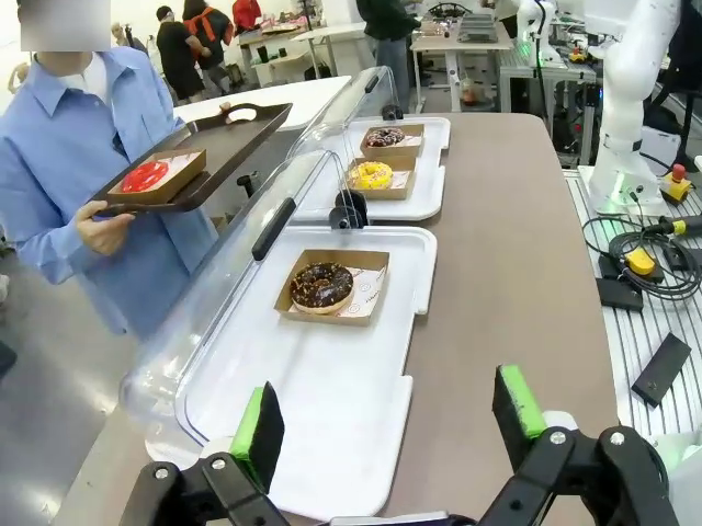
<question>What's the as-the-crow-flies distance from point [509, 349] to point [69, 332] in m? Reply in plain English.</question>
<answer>Measured in 3D, the distance from point [509, 349] to point [69, 332] is 2.546 metres.</answer>
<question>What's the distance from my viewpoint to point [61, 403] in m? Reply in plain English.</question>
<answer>The camera sees point [61, 403] at a depth of 1.634 metres.</answer>
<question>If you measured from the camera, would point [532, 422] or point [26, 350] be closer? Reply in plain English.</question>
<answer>Of point [532, 422] and point [26, 350], the lower depth value goes to point [532, 422].</answer>
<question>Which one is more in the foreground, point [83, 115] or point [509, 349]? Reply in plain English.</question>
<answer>Of point [83, 115] and point [509, 349], the lower depth value goes to point [509, 349].</answer>
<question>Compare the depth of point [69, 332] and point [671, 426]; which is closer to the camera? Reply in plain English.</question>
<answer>Comparing point [69, 332] and point [671, 426], the smaller distance from the camera belongs to point [671, 426].</answer>
